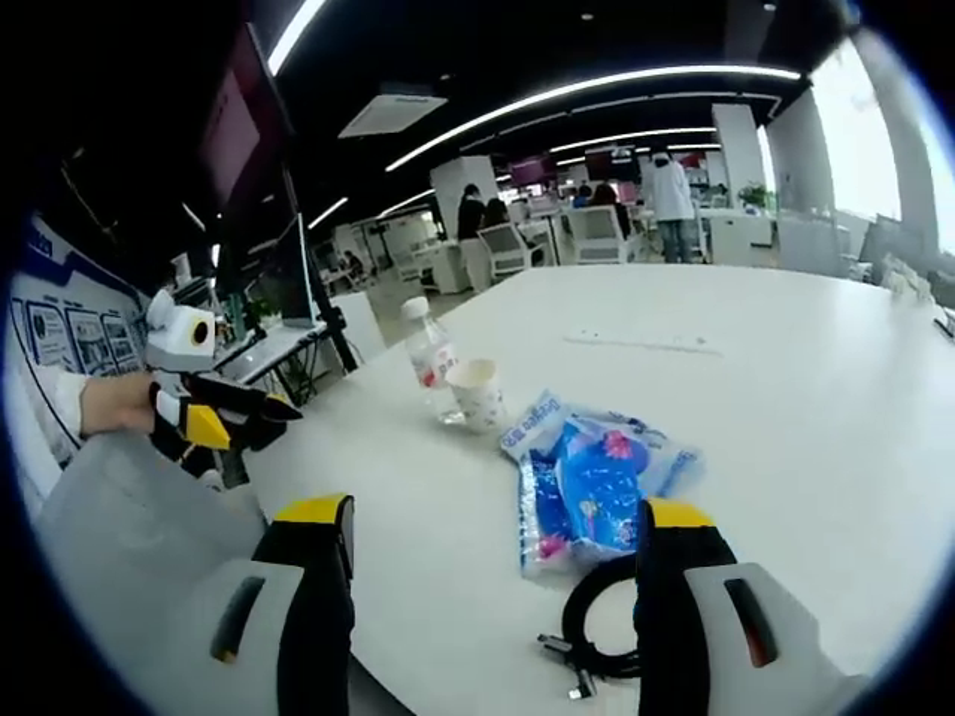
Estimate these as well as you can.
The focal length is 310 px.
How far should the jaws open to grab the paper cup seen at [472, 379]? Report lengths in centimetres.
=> Around 5.2 centimetres, I'd say.
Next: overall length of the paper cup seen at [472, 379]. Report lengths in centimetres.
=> I'd guess 9.3 centimetres.
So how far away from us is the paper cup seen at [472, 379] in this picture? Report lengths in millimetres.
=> Approximately 391 millimetres.
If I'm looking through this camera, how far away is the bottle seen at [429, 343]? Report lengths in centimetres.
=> The camera is 39.1 centimetres from the bottle seen at [429, 343].
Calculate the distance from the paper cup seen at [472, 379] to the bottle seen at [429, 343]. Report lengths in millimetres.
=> Around 71 millimetres.
